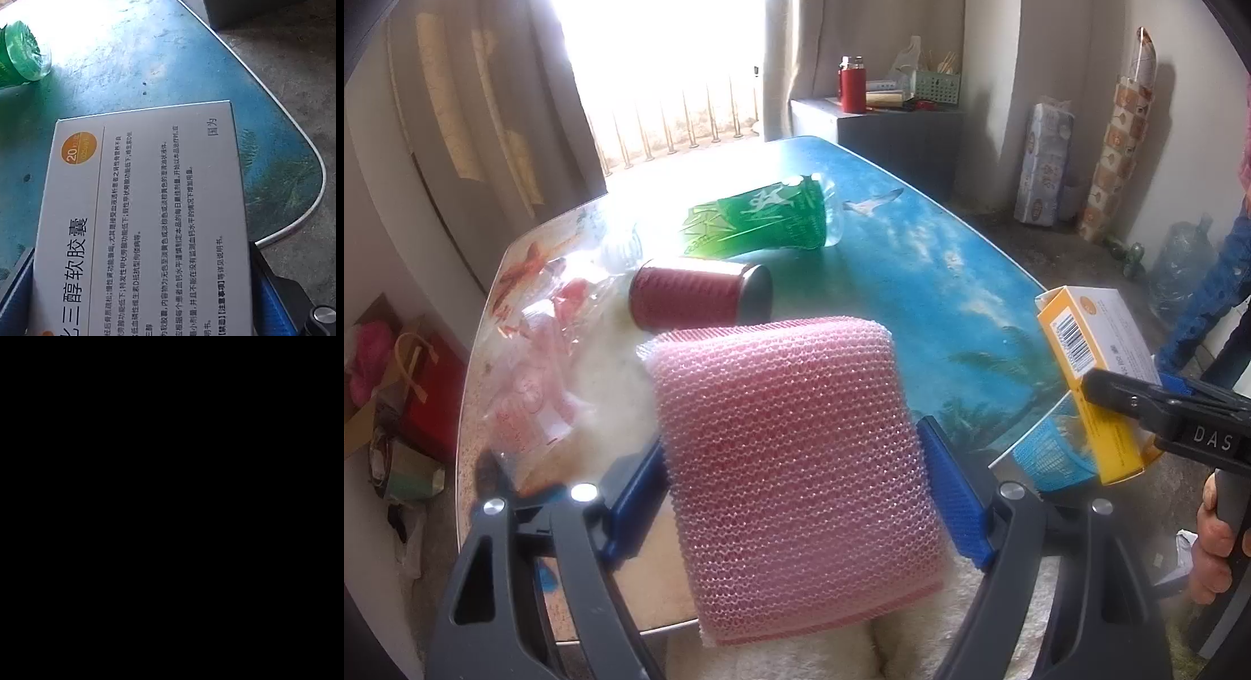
Operator: depth from camera for the spot at (201, 115)
Give it in inches. Format: JSON
Robot: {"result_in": 4.5}
Operator: depth from camera for the spot at (222, 70)
Give it in inches. Format: JSON
Robot: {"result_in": 9.9}
Operator: depth from camera for the spot at (184, 181)
Give it in inches. Format: JSON
Robot: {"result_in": 4.1}
